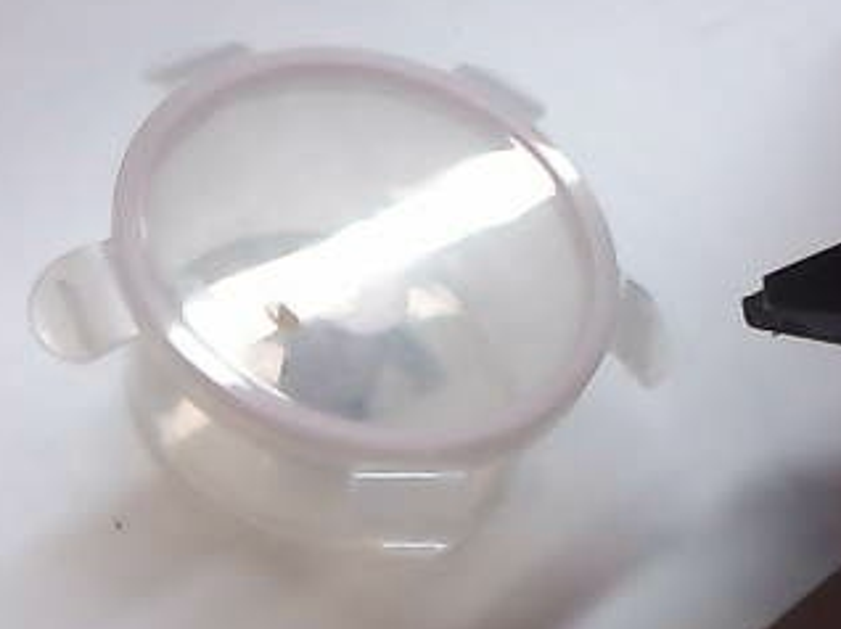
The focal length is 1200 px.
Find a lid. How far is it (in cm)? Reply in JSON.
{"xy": [360, 247], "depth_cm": 38.8}
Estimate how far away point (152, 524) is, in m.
0.390
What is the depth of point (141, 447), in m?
0.403
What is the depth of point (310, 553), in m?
0.399
